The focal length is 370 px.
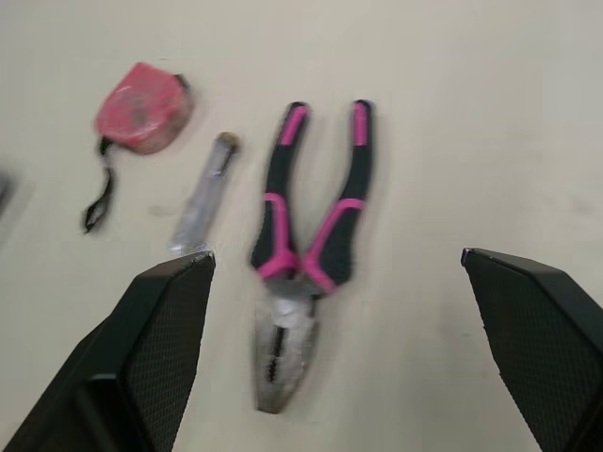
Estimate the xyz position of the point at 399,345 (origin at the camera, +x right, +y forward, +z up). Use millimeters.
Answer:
(39, 154, -49)

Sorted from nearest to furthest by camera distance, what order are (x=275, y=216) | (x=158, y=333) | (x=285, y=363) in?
1. (x=158, y=333)
2. (x=285, y=363)
3. (x=275, y=216)

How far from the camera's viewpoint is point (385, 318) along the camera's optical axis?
0.162m

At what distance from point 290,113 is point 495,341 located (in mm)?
154

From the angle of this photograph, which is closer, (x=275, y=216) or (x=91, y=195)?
(x=275, y=216)

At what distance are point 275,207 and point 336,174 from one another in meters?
0.040

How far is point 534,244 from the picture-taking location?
157 millimetres

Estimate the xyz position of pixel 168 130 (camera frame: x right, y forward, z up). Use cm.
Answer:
(-8.6, 23.7, 6.1)

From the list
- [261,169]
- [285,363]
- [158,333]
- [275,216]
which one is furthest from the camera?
[261,169]

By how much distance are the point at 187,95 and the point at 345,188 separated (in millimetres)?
136

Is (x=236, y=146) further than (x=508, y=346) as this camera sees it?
Yes

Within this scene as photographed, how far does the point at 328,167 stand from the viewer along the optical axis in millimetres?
201

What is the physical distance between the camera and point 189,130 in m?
0.242

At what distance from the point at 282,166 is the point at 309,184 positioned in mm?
18

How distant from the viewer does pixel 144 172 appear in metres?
0.238

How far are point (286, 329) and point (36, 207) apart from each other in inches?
8.02

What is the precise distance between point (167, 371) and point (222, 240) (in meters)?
0.135

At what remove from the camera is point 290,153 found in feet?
0.643

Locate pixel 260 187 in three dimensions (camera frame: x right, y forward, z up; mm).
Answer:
(-24, 209, 22)

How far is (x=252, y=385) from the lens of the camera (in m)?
0.165

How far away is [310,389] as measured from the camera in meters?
0.159

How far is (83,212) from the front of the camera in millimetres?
237

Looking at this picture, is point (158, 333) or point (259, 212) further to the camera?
point (259, 212)
